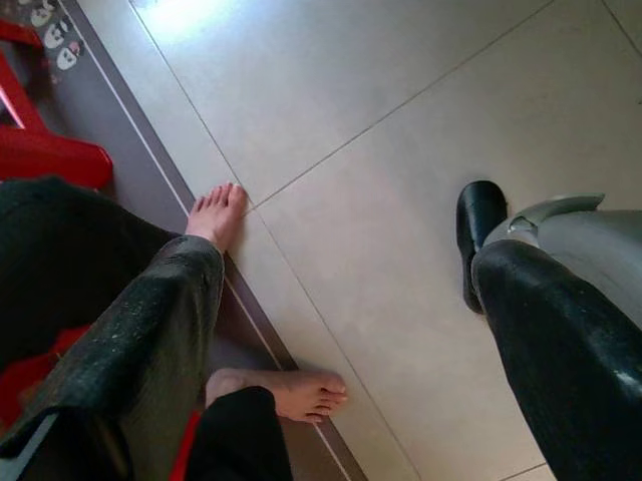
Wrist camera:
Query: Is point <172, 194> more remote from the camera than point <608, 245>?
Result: yes
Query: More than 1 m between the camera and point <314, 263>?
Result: no
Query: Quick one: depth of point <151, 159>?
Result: about 0.727 m
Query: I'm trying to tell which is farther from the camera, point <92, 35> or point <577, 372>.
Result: point <92, 35>
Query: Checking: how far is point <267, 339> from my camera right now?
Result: about 0.704 m
